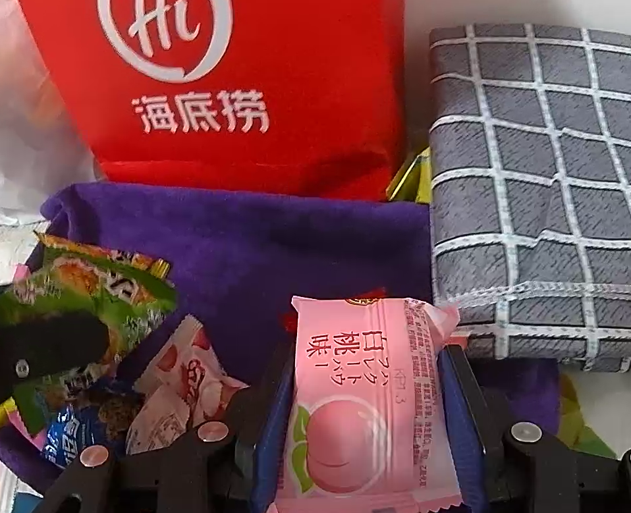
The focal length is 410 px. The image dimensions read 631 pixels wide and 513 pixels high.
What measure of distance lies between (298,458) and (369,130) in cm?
16.9

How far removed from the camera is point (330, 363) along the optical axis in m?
0.104

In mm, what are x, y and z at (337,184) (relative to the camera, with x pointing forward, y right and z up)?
(244, 13, 44)

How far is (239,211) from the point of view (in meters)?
0.252

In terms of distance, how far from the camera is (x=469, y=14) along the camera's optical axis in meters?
0.244

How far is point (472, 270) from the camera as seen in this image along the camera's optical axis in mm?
172

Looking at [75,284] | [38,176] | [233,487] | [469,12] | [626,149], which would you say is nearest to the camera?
[233,487]

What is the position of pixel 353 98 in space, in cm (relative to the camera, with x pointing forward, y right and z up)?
(19.3, 1.8, 8.0)

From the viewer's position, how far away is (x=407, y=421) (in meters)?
0.094

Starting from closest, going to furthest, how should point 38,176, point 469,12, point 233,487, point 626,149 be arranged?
point 233,487 < point 626,149 < point 469,12 < point 38,176

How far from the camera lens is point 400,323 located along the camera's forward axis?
0.109 meters

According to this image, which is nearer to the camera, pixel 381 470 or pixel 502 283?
pixel 381 470

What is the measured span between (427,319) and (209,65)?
0.166 metres

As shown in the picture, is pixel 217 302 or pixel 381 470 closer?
pixel 381 470

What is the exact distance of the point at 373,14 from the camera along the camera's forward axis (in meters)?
0.156

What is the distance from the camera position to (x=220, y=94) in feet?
0.674

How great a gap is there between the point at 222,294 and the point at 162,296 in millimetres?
78

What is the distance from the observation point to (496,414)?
0.262 feet

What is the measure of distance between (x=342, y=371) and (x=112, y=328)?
97mm

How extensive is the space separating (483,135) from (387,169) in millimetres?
60

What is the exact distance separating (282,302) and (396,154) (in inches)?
4.30

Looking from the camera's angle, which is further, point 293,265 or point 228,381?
point 293,265

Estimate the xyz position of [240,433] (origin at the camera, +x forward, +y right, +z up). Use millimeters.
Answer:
(80, -17, -38)
